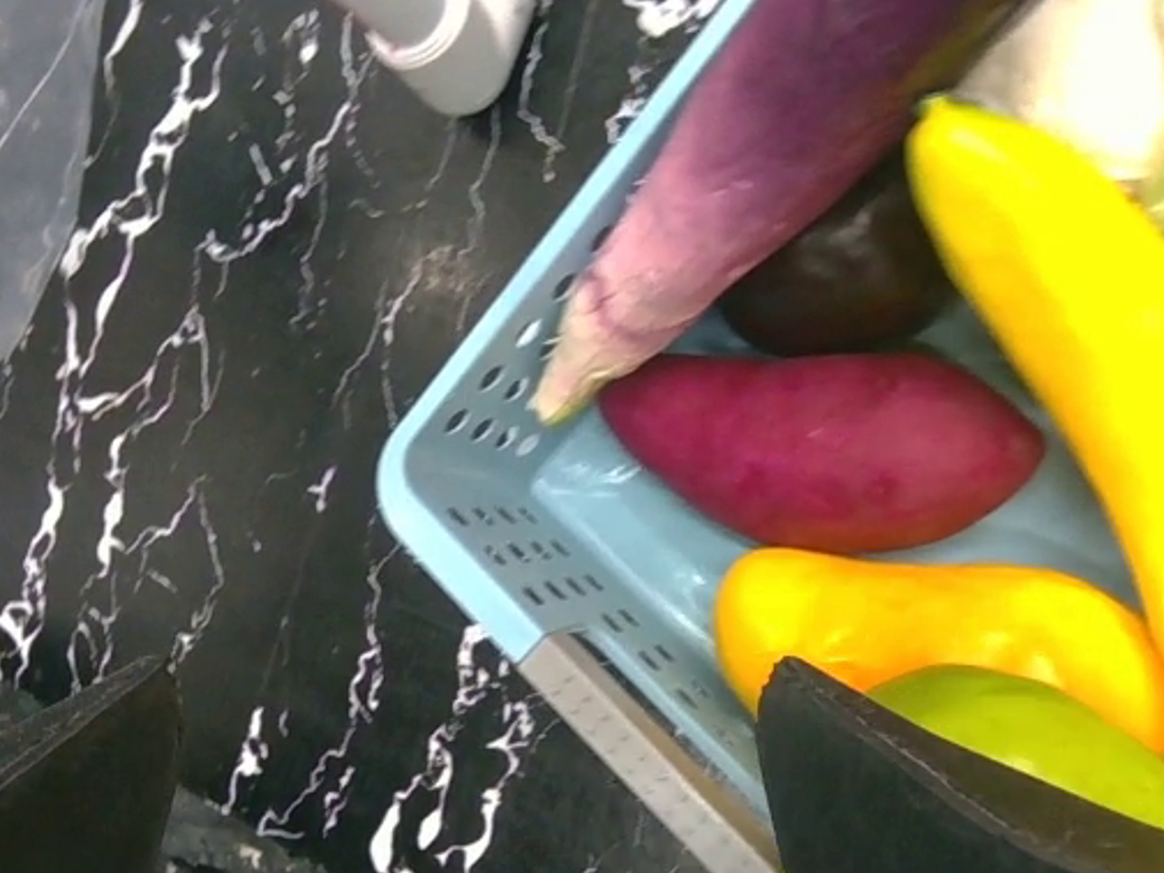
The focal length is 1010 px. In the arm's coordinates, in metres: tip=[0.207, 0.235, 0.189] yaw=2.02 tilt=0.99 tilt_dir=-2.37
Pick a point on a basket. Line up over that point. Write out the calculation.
Basket: pixel (548, 534)
Spot straight below the gripper: (713, 635)
Offset right in the image ~ -0.045 m
Offset up in the image ~ 0.032 m
Image right, in the arm's axes = (cos(yaw), sin(yaw)) = (cos(2.02), sin(2.02)) = (-0.434, 0.901)
Image up, in the arm's axes = (-sin(yaw), cos(yaw)) = (-0.901, -0.434)
Move = offset right * image right + offset up * image up = -0.045 * (-0.434, 0.901) + 0.032 * (-0.901, -0.434) = (-0.009, -0.054) m
Target = tip + move = (0.207, 0.235) + (-0.009, -0.054) = (0.198, 0.181) m
Length of the move = sqrt((-0.009)**2 + (-0.054)**2) = 0.055 m
Lined up already (within 0.02 m)? 0.055 >= 0.02, so no
